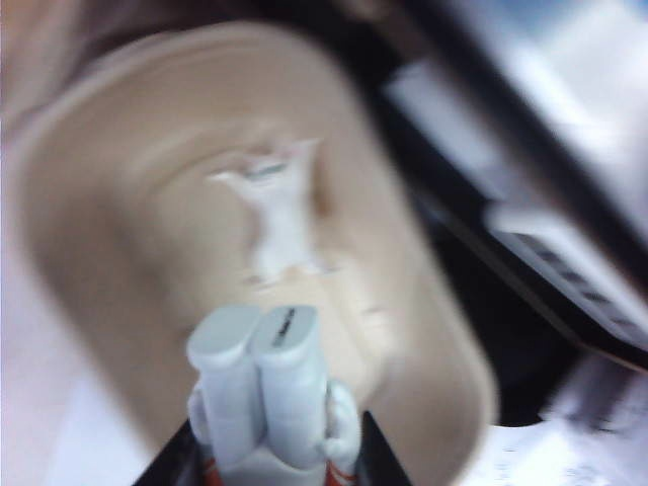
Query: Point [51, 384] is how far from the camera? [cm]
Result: around 18.4 centimeters
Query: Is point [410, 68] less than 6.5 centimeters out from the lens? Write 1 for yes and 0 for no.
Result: 0
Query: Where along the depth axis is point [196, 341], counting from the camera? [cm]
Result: around 8.3 centimeters
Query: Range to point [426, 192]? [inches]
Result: around 6.6 inches
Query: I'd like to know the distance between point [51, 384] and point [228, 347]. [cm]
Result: around 14.5 centimeters
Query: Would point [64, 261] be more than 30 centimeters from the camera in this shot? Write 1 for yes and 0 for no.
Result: 0
